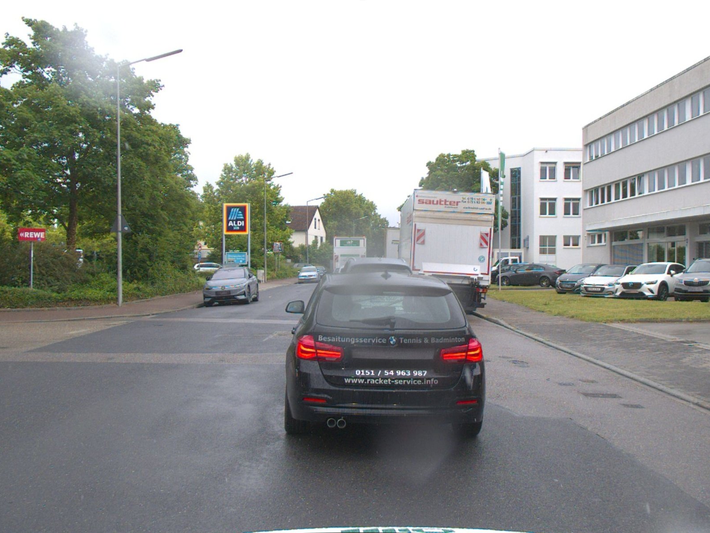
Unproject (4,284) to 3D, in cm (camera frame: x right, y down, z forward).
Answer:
(-1252, 62, 2567)

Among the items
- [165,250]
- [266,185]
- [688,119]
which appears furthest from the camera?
[266,185]

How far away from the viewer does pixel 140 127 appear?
29.6 m

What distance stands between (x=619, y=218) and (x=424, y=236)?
3047 cm

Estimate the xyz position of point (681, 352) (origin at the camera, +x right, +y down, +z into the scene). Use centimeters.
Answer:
(596, 149, 1306)

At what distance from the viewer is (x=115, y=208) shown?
32663 mm

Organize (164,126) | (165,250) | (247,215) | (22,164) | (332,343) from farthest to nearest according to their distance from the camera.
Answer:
(247,215), (165,250), (164,126), (22,164), (332,343)

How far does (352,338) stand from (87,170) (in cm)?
2347

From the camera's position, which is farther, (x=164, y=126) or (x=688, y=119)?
(x=688, y=119)

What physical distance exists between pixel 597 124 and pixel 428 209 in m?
40.0

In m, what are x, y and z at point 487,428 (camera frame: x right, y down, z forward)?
(1.05, 1.22, 5.68)

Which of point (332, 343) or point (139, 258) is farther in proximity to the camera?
point (139, 258)

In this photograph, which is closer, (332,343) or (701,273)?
(332,343)

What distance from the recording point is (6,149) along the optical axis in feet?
83.3

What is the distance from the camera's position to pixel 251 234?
2702 inches

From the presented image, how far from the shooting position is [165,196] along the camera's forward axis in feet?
118

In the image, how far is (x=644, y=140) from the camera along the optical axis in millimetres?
48465

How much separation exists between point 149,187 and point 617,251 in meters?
36.6

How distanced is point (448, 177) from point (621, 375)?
2623 inches

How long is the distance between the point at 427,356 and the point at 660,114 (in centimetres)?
4874

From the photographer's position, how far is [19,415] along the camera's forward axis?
290 inches

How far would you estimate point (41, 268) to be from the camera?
976 inches

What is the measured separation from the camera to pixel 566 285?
1310 inches
